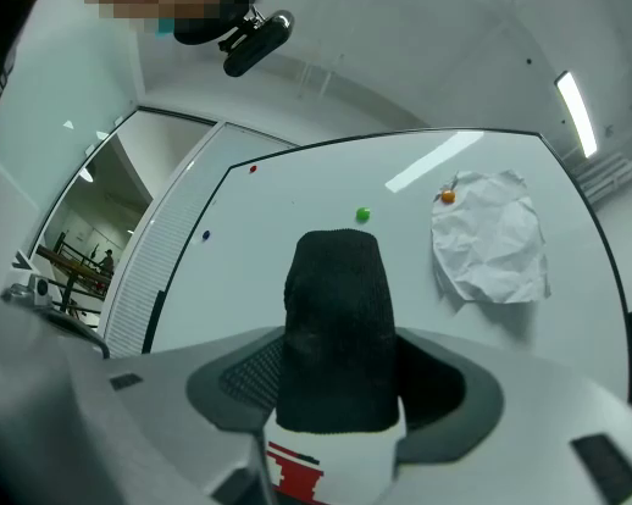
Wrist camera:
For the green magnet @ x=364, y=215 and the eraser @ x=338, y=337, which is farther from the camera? green magnet
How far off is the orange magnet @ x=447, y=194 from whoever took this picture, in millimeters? 324
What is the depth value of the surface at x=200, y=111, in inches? 53.3
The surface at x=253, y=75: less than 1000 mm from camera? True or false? False
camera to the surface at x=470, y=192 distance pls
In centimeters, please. 30.7
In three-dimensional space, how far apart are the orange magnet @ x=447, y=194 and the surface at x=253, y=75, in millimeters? 2807
